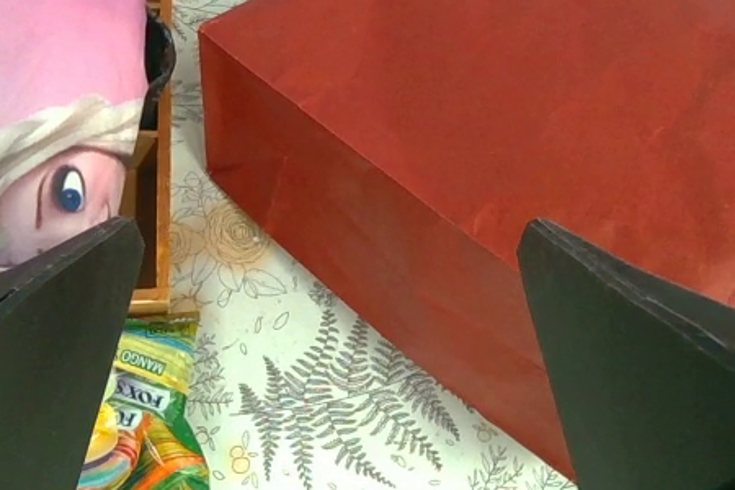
1. If the red paper bag at x=588, y=54 gets towed away from the middle of the image, which side goes first, right or left?
right
2. To keep a napkin apart from the red paper bag at x=588, y=54, which side of the photo, right or left, should it be placed on?
left
